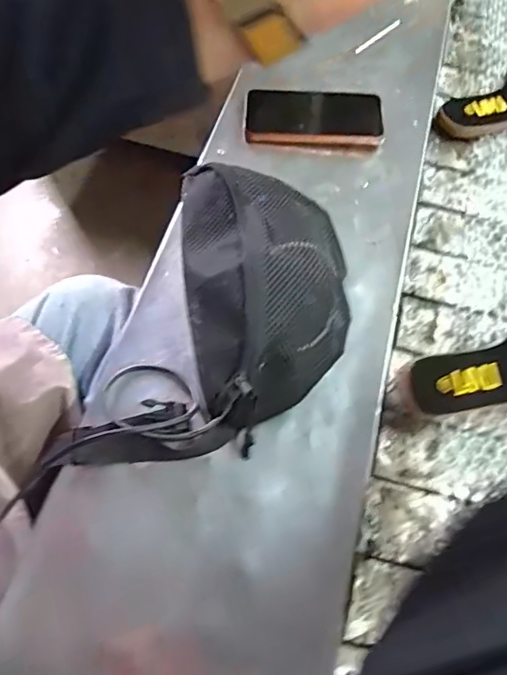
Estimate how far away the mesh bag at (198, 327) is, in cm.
46.0
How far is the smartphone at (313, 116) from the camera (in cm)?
62.1
